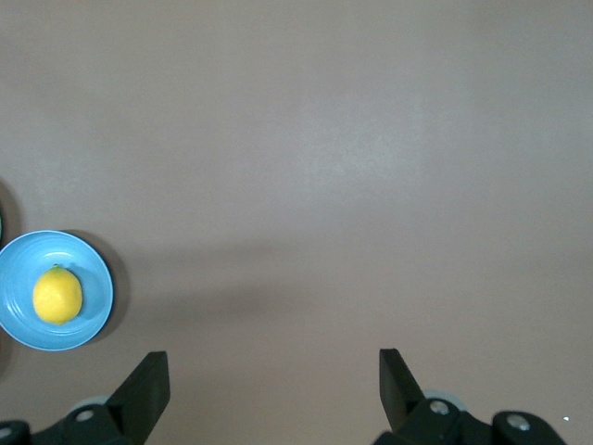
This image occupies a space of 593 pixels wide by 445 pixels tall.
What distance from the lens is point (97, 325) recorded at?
0.58 meters

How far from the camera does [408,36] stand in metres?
0.57

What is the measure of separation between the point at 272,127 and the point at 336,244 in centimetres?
21.7

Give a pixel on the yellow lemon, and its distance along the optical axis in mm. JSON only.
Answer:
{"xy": [57, 297], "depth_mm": 540}

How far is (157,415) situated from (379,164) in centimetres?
51.3

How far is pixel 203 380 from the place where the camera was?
616 mm

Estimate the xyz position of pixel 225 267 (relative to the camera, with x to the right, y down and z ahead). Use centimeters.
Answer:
(-12.2, 7.2, 59.8)

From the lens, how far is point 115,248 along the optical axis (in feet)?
1.95

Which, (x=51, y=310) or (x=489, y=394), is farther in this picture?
(x=489, y=394)

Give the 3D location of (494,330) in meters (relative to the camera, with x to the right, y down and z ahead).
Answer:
(0.336, 0.183, 0.611)

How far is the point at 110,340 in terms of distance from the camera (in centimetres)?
60.9

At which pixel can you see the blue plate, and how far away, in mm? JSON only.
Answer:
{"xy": [94, 277], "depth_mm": 588}

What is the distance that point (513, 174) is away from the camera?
1.922 feet

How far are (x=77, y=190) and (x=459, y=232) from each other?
634 mm

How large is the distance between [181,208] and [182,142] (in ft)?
0.35

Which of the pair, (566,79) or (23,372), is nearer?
(566,79)

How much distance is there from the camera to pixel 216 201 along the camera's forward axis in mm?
588

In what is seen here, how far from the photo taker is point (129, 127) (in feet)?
1.89

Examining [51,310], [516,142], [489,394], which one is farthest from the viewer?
[489,394]
